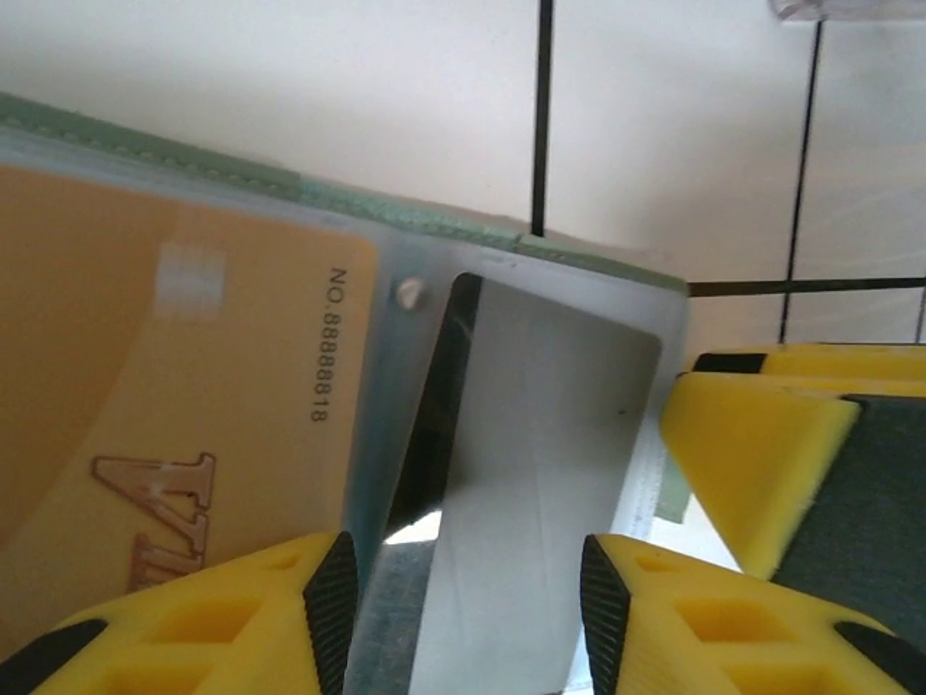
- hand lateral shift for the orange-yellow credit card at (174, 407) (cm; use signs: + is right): -4.2
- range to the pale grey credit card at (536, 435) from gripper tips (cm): 3.4
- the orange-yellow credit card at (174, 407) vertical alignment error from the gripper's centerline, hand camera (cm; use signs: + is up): 2.9
